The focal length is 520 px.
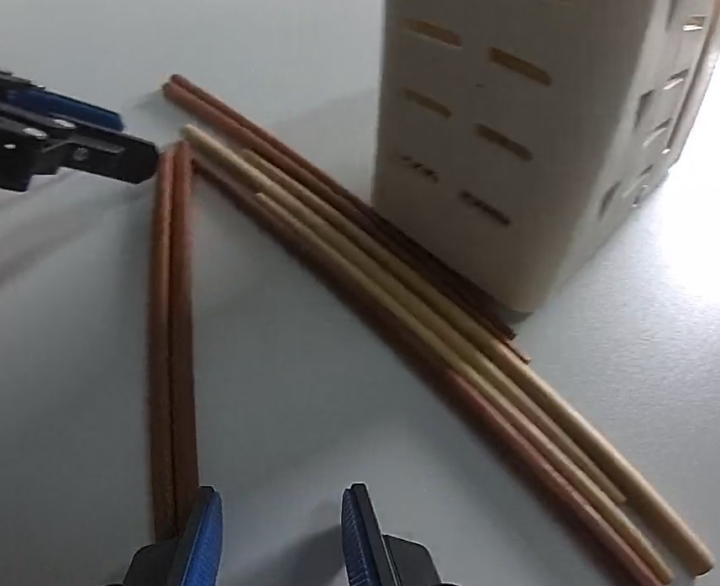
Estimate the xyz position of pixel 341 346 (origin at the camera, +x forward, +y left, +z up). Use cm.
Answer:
(16.5, 0.6, -1.7)

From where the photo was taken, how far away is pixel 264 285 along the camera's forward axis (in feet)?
0.593

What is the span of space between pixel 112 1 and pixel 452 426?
1.874 feet

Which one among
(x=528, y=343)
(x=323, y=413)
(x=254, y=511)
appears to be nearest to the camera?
(x=254, y=511)

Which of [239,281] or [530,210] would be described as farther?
[239,281]

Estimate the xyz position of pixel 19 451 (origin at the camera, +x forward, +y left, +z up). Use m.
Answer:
(0.128, 0.103, -0.045)

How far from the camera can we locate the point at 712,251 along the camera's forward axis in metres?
0.230

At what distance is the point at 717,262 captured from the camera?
224mm

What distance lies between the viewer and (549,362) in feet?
0.549

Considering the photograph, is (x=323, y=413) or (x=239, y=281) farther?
(x=239, y=281)

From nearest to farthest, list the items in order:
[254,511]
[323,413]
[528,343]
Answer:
[254,511], [323,413], [528,343]

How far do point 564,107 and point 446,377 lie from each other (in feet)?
0.285

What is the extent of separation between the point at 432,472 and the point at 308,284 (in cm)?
7.8

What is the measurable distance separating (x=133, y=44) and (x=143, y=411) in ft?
1.100

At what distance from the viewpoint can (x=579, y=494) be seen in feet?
0.437

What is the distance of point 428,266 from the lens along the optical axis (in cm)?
18.6

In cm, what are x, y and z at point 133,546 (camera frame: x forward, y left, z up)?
(11.4, 5.9, -6.5)

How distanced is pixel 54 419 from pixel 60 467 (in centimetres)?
1.7

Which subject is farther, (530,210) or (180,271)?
(180,271)

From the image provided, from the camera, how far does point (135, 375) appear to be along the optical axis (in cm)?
15.1

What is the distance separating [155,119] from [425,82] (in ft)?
0.578

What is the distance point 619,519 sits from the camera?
0.128 meters

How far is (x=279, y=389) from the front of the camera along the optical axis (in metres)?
0.153
